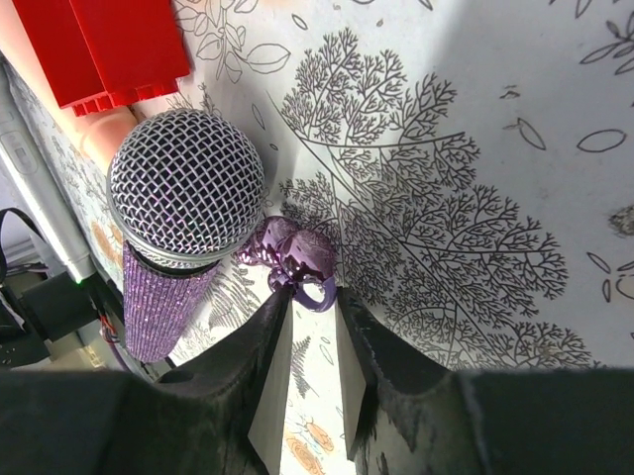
[request] Is the point at 321,270 nearer the camera than the point at 204,348 is?
[reply] Yep
[request] quick q: the point at 259,46 under 5.8 centimetres from the cam?
[reply] Nope
[request] Depth estimate for the point at 23,192, please.
[reply] Looks like 37.9 centimetres.
[request] What is the depth value of the point at 335,152?
[reply] Maybe 12.5 centimetres.
[request] Which one is more in the foreground, the point at 335,164 or the point at 565,26?
[reply] Should be the point at 565,26.
[request] How far do you reckon the point at 335,152 is from the point at 23,192?
[reply] The distance is about 36.9 centimetres.
